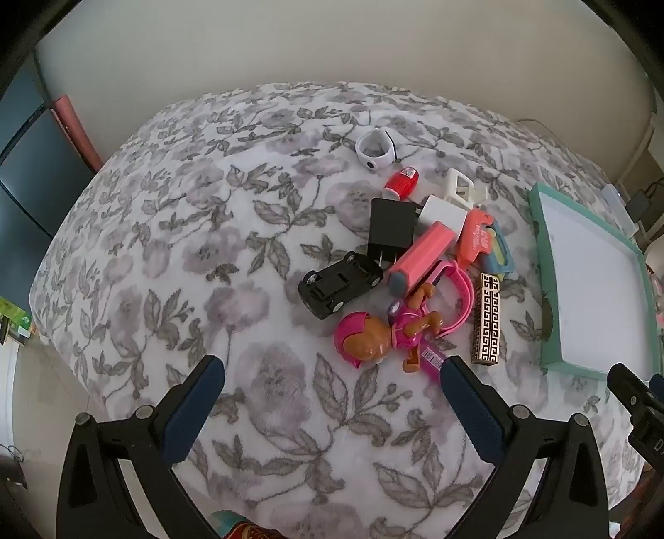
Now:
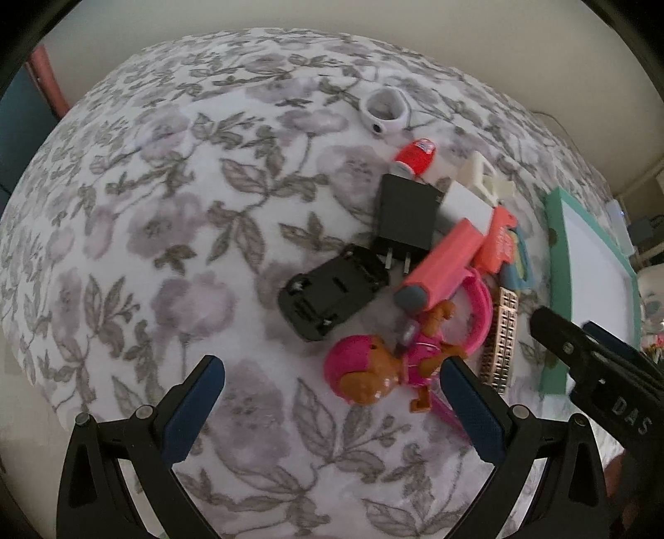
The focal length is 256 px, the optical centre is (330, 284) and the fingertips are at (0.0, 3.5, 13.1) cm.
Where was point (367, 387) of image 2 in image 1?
[363, 345]
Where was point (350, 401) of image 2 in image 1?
[357, 368]
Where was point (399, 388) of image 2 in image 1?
[392, 352]
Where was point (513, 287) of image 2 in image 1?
[494, 272]
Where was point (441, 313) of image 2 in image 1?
[423, 293]
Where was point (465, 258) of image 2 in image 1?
[436, 249]
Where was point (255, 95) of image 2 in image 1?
[274, 149]
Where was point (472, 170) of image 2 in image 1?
[447, 184]
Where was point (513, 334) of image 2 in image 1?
[498, 310]
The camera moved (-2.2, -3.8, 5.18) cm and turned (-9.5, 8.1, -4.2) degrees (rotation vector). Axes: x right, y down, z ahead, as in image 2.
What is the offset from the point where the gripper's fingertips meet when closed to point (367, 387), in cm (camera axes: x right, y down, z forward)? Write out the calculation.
Match in image 1: (363, 345)
Lens distortion: small
Corrected for the turn = (363, 345) rotated by (9.5, -8.1, 4.2) degrees = (323, 302)
Disparity in y = 302 - 387 = -85 px
Pixels from centre = 302 - 284 = 18 px
Depth = (focal length * move down - pixels from centre * move ahead) / disparity = (256 * (-3.8) - 18 * 5.18) / (-85) = (-972.8 - 93.24) / (-85) = -1066.04 / (-85) = 12.5 cm
Right of the camera: about 1.9 cm
Down from the camera: about 5.4 cm
Offset = (right, down, depth) - fingertips = (1.9, 5.4, 12.5) - (0.0, 3.5, 13.1) = (1.9, 1.9, -0.6) cm
If I closed now, would that point be between the fingertips? maybe
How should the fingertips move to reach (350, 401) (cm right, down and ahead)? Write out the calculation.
Match in image 1: (357, 368)
Lens distortion: small
Corrected for the turn = (357, 368) rotated by (9.5, -8.1, 4.2) degrees = (316, 323)
Disparity in y = 323 - 401 = -78 px
Pixels from centre = 323 - 284 = 39 px
Depth = (focal length * move down - pixels from centre * move ahead) / disparity = (256 * (-3.8) - 39 * 5.18) / (-78) = (-972.8 - 202.02) / (-78) = -1174.82 / (-78) = 15.1 cm
Right of the camera: about 1.3 cm
Down from the camera: about 7.5 cm
Offset = (right, down, depth) - fingertips = (1.3, 7.5, 15.1) - (0.0, 3.5, 13.1) = (1.3, 4.0, 2.0) cm
If I closed now, would that point be between the fingertips? no
